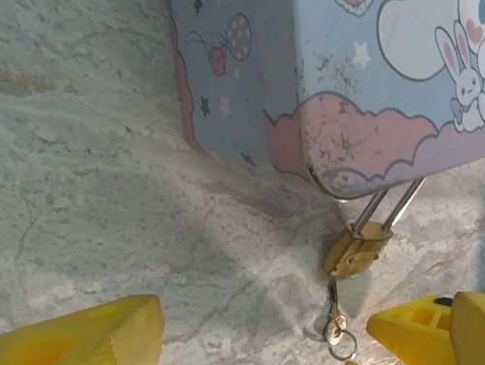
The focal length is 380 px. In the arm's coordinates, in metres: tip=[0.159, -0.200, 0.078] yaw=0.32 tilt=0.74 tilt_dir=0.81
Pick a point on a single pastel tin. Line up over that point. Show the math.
Single pastel tin: at (372, 36)
Going straight down, the gripper lands at: (194, 247)
Offset right in the picture ≈ 0.013 m
Offset up in the picture ≈ 0.066 m
Picture right, in the arm's axes = (cos(yaw), sin(yaw)) = (cos(0.32), sin(0.32)) = (0.949, 0.315)
Picture up, in the arm's axes = (-sin(yaw), cos(yaw)) = (-0.315, 0.949)
Move = offset right * picture right + offset up * picture up = 0.013 * (0.949, 0.315) + 0.066 * (-0.315, 0.949) = (-0.008, 0.067) m
Goal = tip + move = (0.159, -0.200) + (-0.008, 0.067) = (0.151, -0.133) m
Length of the move = sqrt((-0.008)^2 + 0.067^2) = 0.067 m
Lined up to begin with (within 0.02 m)? 0.067 >= 0.02, so no
